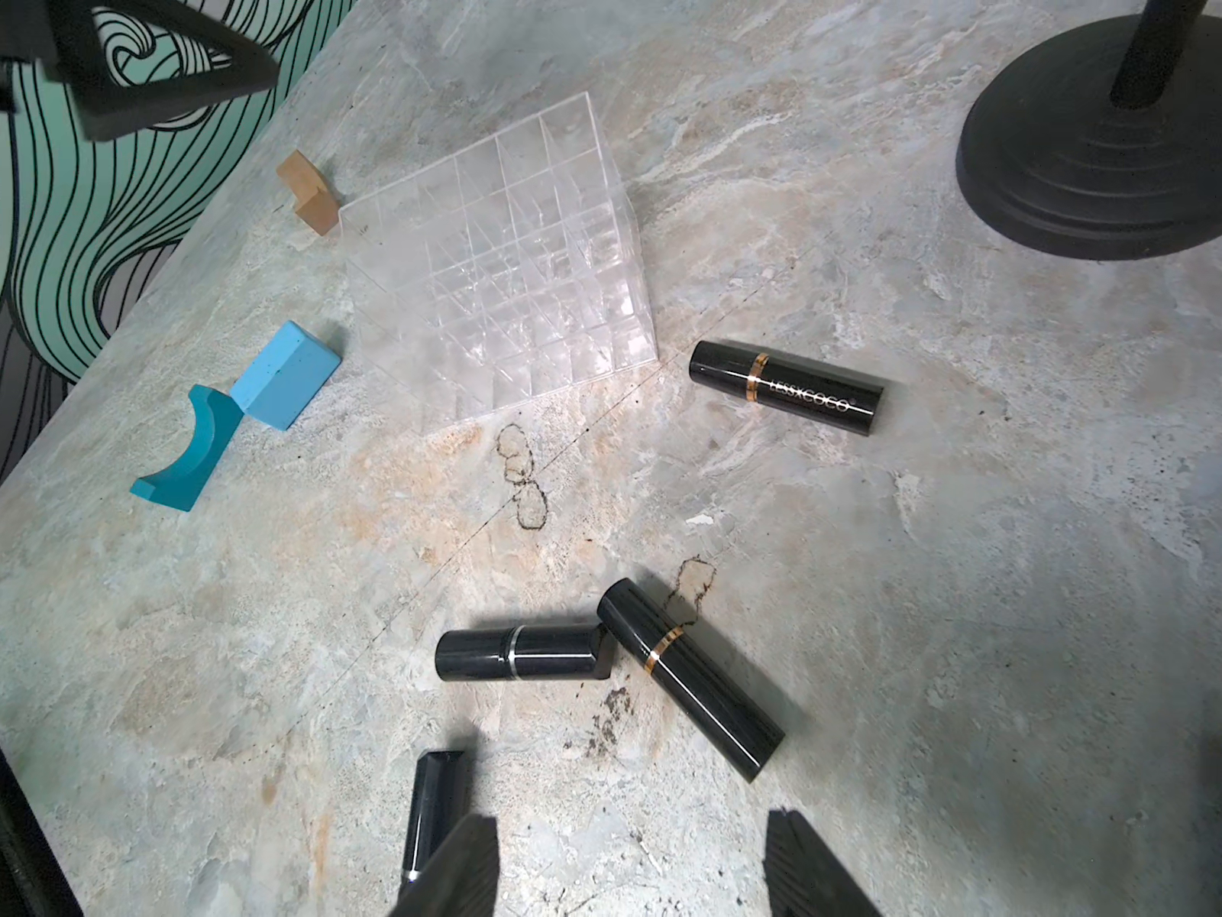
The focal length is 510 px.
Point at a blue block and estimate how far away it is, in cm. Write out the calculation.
Location: (292, 367)
Edge pixels: (252, 416), (315, 339)
Size in the image = sqrt((315 - 252)^2 + (416 - 339)^2) = 99 px
Real size: about 5.7 cm
Depth = focal length * real size / size in the image = 510 * 5.7 / 99 = 29.4 cm
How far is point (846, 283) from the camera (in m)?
0.21
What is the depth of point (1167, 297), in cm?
16.9
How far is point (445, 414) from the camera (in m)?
0.27
